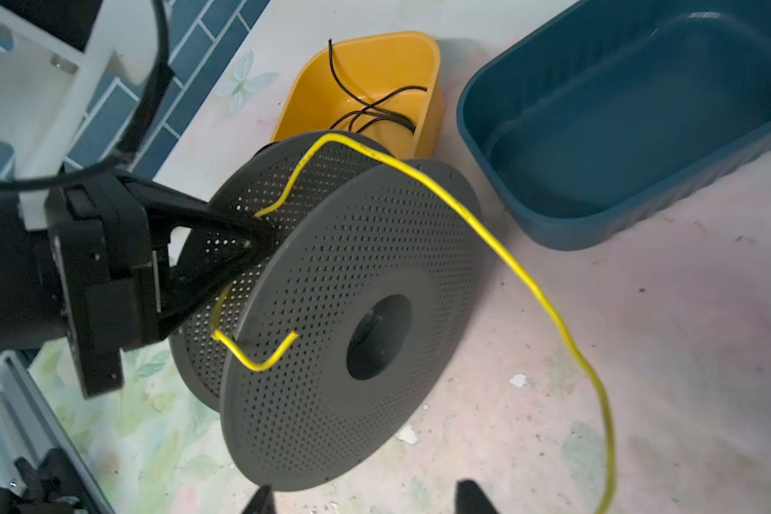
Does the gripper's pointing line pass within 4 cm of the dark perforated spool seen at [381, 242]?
Yes.
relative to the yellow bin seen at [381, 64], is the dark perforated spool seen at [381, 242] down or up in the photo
down
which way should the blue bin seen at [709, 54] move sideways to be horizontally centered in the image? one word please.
left
